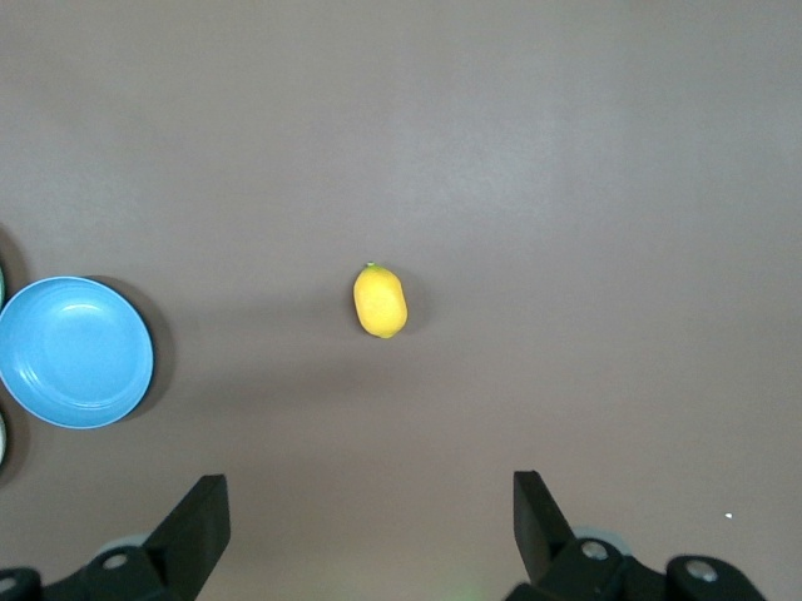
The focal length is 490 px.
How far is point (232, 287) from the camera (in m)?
0.62
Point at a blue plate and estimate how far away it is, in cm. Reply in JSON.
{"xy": [77, 349], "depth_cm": 61.7}
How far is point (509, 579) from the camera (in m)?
0.67
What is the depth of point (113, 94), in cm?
58.3
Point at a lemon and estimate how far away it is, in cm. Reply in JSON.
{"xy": [380, 301], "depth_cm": 55.1}
